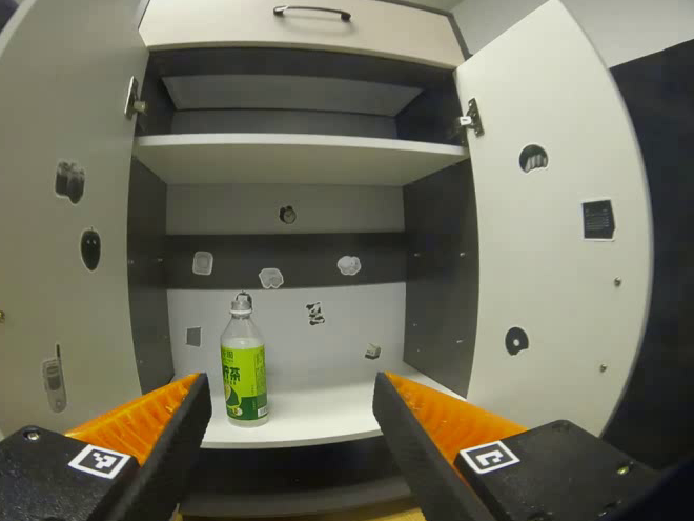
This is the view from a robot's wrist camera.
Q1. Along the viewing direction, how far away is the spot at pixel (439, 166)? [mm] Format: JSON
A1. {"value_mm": 514}

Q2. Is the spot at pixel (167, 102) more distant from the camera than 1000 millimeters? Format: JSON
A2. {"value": false}

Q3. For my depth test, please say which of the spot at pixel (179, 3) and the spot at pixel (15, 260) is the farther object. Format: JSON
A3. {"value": "spot at pixel (179, 3)"}

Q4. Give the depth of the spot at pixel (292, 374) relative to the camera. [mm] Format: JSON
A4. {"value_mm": 632}

